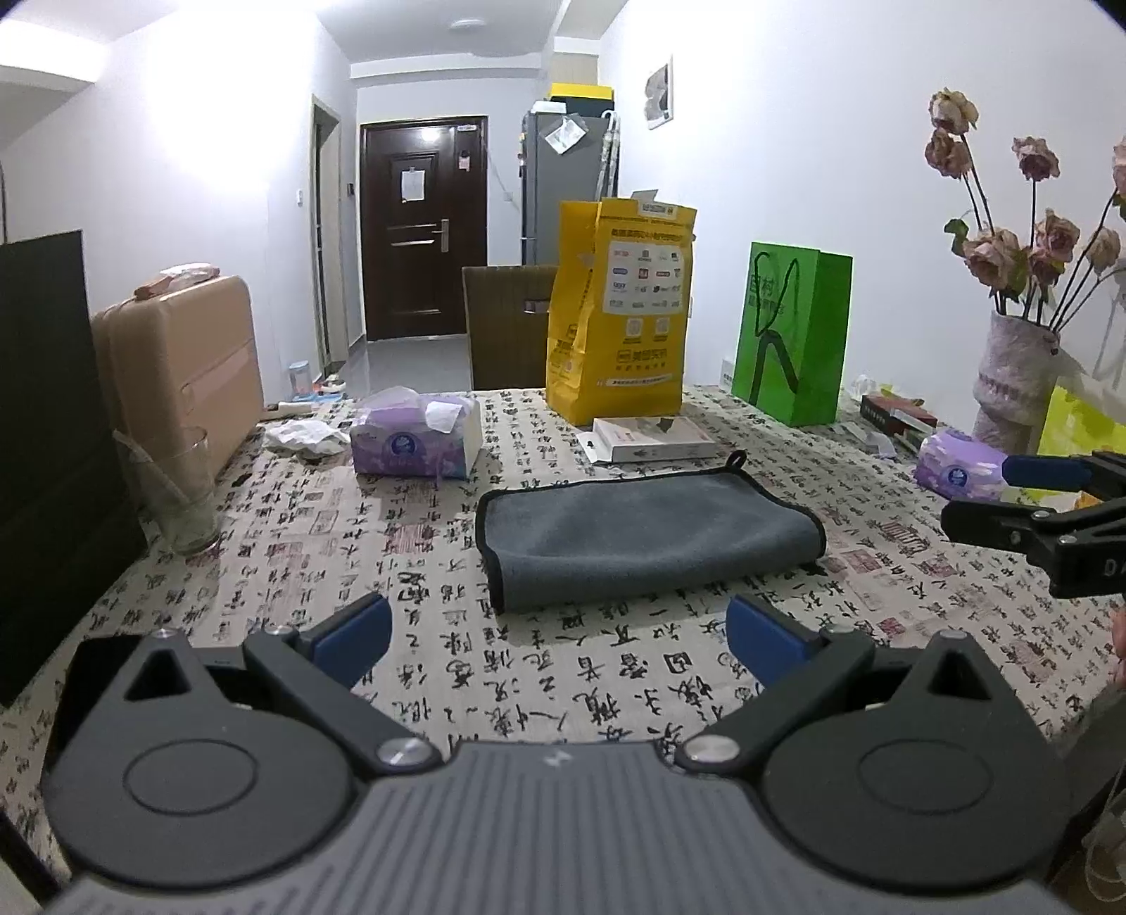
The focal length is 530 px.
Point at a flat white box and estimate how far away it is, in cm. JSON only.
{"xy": [652, 436], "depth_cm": 63.4}
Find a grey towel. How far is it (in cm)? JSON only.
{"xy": [644, 535], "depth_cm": 45.0}
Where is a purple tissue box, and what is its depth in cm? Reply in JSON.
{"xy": [416, 436], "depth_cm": 54.6}
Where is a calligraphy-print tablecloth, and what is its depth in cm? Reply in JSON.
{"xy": [564, 676], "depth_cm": 32.3}
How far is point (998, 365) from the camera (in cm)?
55.6
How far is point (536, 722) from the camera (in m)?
0.288
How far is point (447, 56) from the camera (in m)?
3.458
